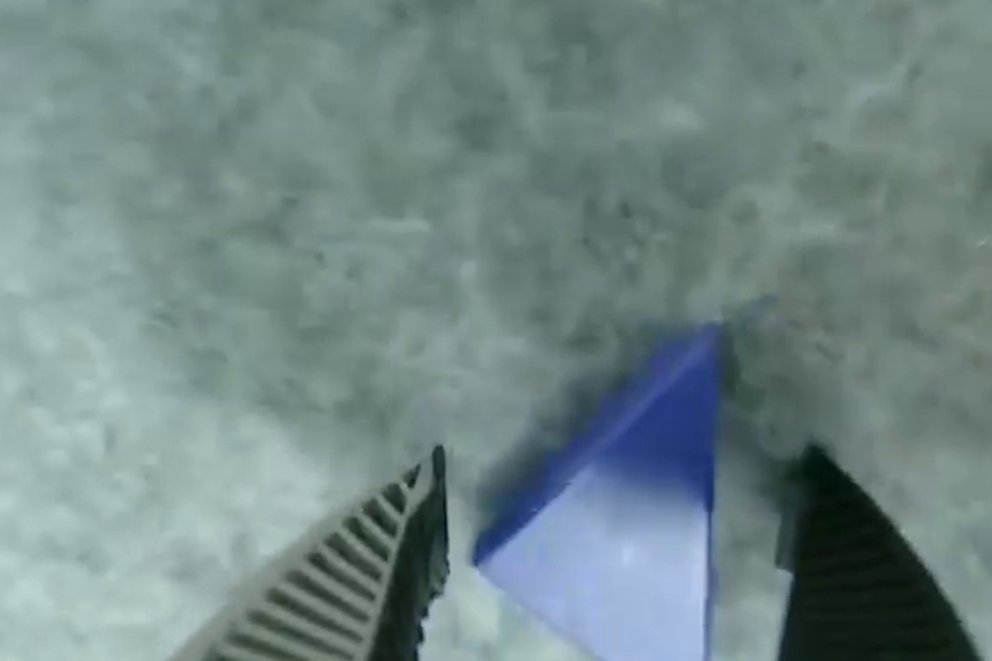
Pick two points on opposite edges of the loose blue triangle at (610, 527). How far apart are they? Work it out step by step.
Physical span ≈ 3.5 cm
Edges: (491, 523), (712, 531)
Span in pixels = √((712 − 491)² + (531 − 523)²) = 221 px
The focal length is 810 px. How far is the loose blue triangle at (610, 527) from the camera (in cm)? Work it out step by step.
Distance from the camera = focal length × physical span ÷ span in pixels = 810 × 3.5 ÷ 221 = 12.8 cm
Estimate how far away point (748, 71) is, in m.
0.106
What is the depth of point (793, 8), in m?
0.103
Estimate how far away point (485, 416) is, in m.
0.126
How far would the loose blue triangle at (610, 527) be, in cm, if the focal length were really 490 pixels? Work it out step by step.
Distance from the camera = focal length × physical span ÷ span in pixels = 490 × 3.5 ÷ 221 = 7.8 cm
